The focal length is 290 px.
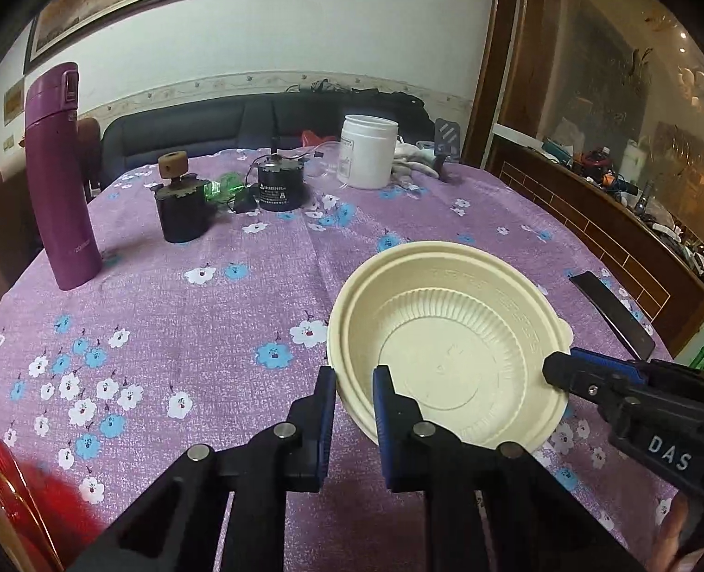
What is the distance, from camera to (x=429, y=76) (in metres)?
1.35

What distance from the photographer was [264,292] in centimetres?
22.2

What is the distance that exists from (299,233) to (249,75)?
148.1 centimetres

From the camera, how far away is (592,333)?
22.9cm

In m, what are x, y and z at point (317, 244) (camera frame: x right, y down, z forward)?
(-0.035, -0.042, 0.281)

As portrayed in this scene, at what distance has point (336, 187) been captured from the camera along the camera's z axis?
16.16 inches

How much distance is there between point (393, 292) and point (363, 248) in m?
0.11

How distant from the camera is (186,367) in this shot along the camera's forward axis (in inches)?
6.27

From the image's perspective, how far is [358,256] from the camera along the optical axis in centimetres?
27.0

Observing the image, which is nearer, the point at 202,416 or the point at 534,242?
the point at 202,416

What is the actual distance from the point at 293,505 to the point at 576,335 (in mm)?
295

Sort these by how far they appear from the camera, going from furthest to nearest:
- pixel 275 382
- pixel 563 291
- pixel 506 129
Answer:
pixel 506 129 → pixel 563 291 → pixel 275 382

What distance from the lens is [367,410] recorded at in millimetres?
113

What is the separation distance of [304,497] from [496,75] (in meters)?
1.87

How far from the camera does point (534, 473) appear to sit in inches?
1.99

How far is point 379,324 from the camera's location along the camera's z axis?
6.73 inches

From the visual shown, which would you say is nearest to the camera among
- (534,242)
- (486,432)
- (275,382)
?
(486,432)

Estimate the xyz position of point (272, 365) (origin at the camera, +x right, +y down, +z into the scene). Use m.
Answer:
(-0.051, 0.050, 0.173)

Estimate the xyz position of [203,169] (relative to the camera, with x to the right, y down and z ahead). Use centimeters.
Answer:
(-27.5, -21.9, 44.7)

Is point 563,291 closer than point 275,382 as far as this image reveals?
No

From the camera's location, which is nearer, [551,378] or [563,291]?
[551,378]

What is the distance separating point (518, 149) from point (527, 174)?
14.3cm

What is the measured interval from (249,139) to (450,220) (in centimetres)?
116.0
